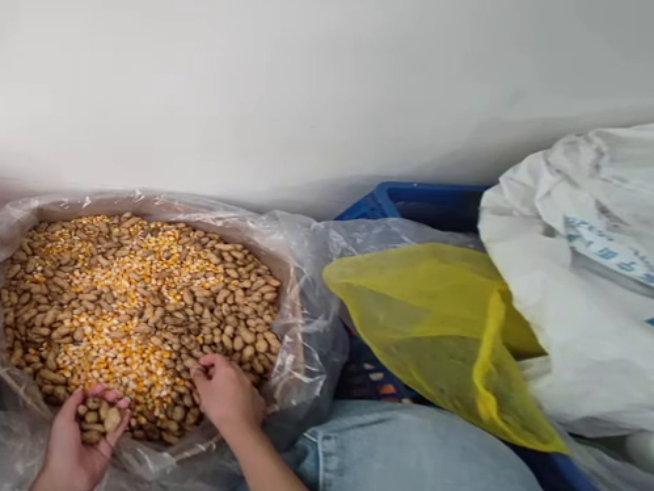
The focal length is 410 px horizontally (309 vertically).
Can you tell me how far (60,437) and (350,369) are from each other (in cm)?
48.7

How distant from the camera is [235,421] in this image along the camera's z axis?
49.2cm

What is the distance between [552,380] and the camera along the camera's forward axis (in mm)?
598

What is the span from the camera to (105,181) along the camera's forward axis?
25.35 inches

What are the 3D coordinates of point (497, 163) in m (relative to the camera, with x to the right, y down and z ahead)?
(0.207, -0.157, 0.778)

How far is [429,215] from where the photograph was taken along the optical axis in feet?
2.803

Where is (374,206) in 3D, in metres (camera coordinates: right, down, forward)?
(0.065, -0.076, 0.743)

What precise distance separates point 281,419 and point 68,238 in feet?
1.372

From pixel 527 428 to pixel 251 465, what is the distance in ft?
0.800

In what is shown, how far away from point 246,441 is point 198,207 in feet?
1.388

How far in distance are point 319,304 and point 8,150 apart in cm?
53.6

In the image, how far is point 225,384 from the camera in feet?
1.744

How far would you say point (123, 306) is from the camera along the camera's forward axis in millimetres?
582

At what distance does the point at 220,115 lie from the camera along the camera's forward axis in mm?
602

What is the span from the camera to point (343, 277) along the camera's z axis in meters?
0.652

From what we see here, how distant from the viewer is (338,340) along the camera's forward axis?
69.6cm

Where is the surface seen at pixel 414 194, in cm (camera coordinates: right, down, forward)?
(11.7, -10.3, 78.6)
